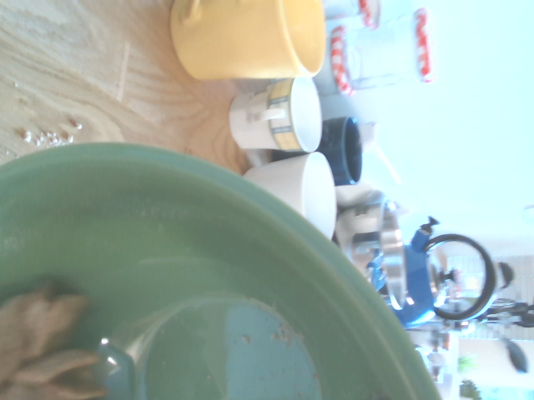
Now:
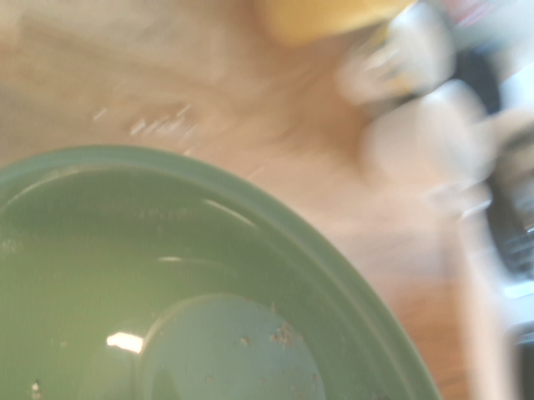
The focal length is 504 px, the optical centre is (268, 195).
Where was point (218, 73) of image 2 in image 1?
[125, 90]
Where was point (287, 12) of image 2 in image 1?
[205, 47]
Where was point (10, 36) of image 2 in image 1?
out of view
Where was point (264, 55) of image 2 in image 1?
[171, 82]
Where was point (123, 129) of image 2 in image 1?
[17, 132]
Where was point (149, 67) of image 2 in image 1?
[57, 68]
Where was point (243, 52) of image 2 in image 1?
[152, 74]
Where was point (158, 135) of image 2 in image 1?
[55, 145]
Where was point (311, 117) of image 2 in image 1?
[204, 153]
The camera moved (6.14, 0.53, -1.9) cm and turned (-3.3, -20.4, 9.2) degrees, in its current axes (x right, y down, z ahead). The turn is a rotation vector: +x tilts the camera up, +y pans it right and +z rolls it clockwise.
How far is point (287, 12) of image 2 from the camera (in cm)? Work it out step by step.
In image 1: (205, 47)
Lens distortion: small
Without the rotation = (205, 47) rotated by (3.3, 20.4, -9.2) degrees = (360, 11)
Disparity in x = 360 - 287 = 73 px
Pixels from centre = 360 - 268 = 92 px
Depth = (focal length × move right - pixels from centre × move ahead) / disparity = (504 × 6.14 - 92 × (-1.9)) / 73 = (3094.56 - (-174.8)) / 73 = 3269.36 / 73 = 44.8 cm
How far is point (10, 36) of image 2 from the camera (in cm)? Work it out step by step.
In image 1: out of view, so can't triangulate
Estimated depth ≈ 31.0 cm
